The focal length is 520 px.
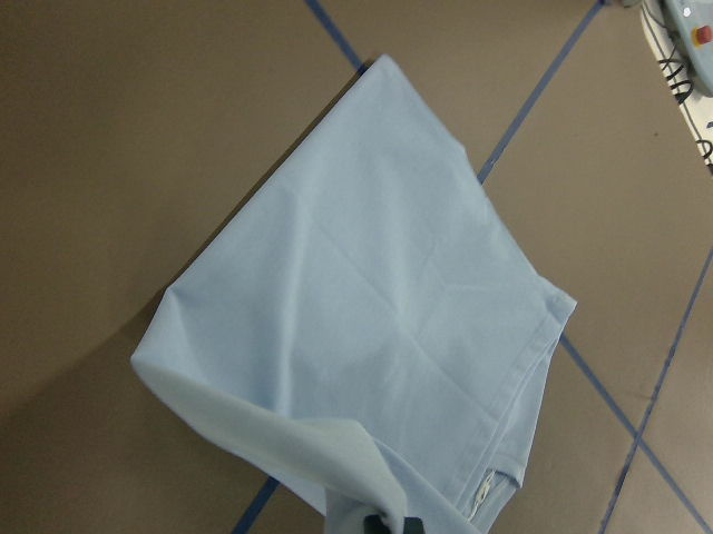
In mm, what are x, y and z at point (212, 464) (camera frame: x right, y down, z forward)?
(-96, 130, 345)

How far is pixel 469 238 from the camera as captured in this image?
484 millimetres

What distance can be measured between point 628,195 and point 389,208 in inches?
14.60

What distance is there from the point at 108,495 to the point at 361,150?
0.980ft

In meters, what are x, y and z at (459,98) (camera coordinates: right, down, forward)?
(0.095, -0.160, 0.482)

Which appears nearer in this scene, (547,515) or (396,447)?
(396,447)

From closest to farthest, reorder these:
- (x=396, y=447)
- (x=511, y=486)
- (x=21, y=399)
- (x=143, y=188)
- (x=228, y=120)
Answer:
(x=21, y=399) < (x=143, y=188) < (x=228, y=120) < (x=396, y=447) < (x=511, y=486)

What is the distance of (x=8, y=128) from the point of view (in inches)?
11.36

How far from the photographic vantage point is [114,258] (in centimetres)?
31.6

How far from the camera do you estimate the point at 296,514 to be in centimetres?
37.8

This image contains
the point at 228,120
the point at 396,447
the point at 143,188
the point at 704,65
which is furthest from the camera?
the point at 704,65

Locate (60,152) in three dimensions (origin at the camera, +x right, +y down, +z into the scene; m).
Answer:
(-0.173, -0.069, 0.302)

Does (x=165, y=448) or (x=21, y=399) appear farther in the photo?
(x=165, y=448)

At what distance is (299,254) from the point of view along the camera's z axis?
0.386 metres

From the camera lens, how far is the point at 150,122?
0.331 m

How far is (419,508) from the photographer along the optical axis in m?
0.432

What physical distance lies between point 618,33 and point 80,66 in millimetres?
609

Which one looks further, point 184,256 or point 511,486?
point 511,486

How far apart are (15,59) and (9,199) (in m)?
0.080

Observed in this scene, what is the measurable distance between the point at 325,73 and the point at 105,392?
0.903 ft

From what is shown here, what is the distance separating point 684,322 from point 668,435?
0.507 feet

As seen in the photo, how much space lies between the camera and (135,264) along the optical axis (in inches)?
12.70

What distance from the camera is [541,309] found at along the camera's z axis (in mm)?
538
